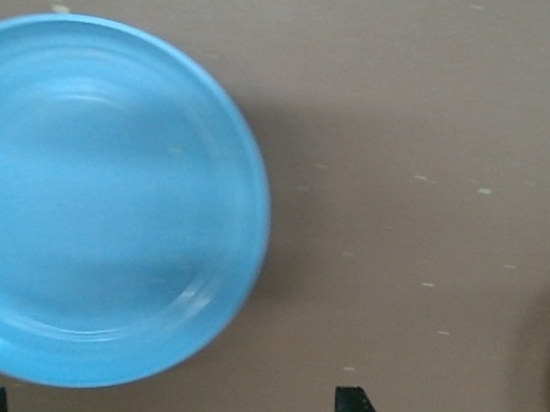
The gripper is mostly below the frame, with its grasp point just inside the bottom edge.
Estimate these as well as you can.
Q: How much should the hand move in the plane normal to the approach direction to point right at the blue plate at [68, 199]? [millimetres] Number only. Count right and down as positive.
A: [-66, -45]
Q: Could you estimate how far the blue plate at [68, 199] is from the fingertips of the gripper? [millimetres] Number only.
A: 162
